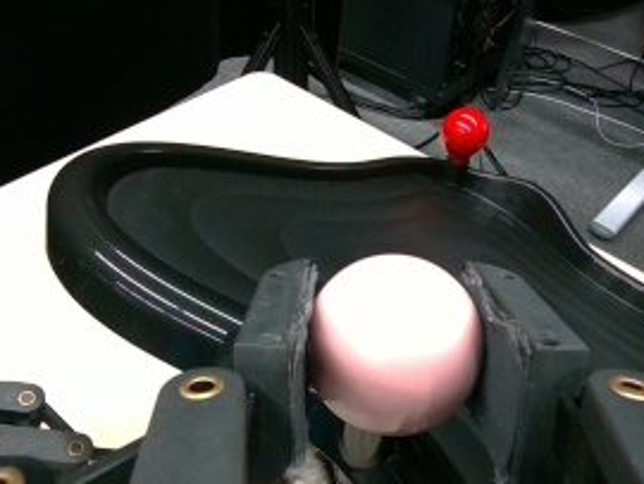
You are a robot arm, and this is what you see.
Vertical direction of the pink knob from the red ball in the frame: down
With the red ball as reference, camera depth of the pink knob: closer.
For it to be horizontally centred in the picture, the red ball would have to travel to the left.
